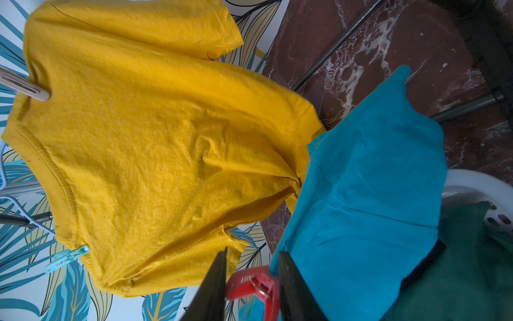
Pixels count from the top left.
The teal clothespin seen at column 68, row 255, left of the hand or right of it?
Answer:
left
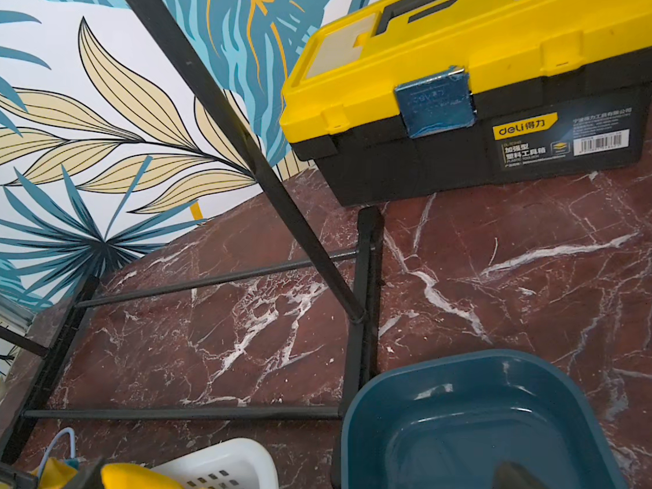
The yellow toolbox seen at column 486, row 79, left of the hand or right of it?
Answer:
right
